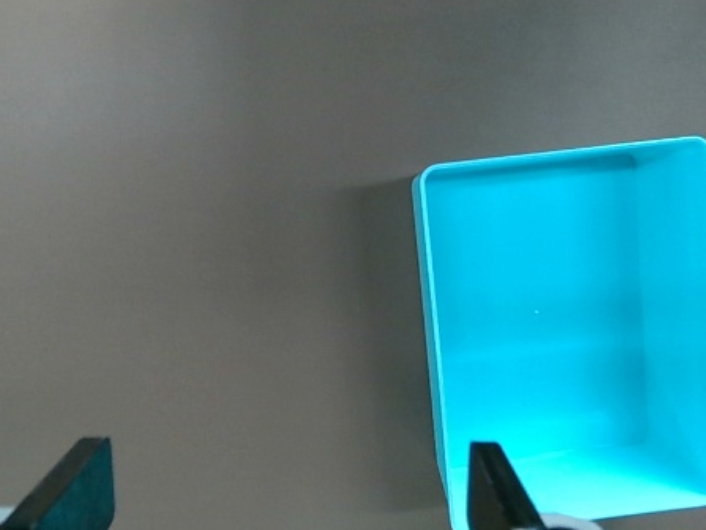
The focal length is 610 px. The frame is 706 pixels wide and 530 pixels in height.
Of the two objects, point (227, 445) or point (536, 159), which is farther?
point (227, 445)

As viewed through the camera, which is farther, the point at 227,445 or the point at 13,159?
the point at 227,445

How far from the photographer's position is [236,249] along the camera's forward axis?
1.882ft

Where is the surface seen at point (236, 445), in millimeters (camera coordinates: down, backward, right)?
(177, -603, -115)

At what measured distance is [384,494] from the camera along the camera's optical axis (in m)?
0.621

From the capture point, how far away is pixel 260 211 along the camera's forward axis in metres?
0.569

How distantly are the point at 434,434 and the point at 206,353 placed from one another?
9.34 inches

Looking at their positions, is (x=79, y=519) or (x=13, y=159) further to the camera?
(x=13, y=159)

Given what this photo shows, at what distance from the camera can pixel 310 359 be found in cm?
59.5

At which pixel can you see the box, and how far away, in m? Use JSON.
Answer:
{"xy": [433, 359], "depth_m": 0.548}

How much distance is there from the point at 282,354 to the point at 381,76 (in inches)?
11.03

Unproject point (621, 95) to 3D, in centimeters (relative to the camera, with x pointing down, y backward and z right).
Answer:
(-16.2, -57.5, 25.5)

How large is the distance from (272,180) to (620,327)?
1.212 ft

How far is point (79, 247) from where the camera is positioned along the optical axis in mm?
564

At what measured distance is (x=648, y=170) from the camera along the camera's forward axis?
0.574 meters

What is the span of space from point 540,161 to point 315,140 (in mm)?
211

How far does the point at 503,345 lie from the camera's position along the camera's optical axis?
0.605m

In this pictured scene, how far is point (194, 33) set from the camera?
0.541 m
